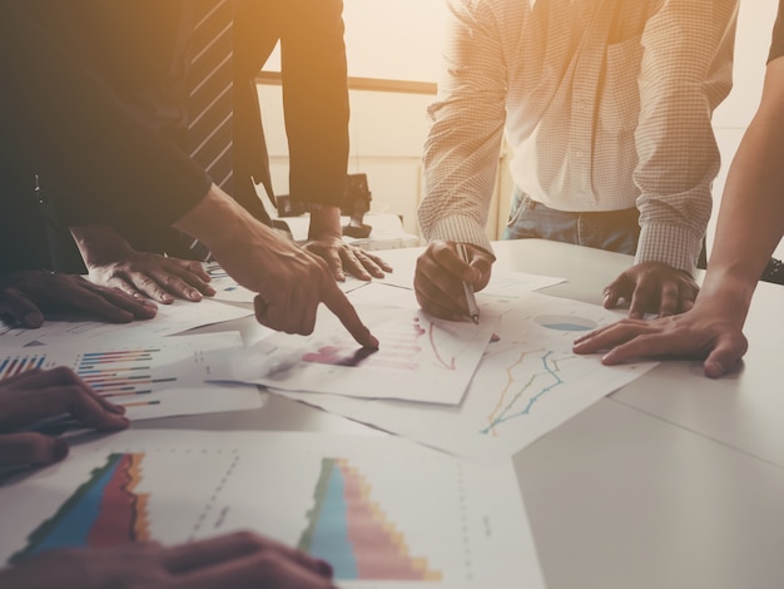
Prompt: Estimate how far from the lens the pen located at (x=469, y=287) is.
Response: 75 cm.

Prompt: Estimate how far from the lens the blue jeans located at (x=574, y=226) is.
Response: 116 cm.

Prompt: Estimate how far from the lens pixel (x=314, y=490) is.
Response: 43 cm.

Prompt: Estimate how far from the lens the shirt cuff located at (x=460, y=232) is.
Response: 88 cm.

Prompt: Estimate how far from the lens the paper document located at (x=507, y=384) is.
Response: 57 cm.

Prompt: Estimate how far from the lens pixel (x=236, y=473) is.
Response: 45 cm.

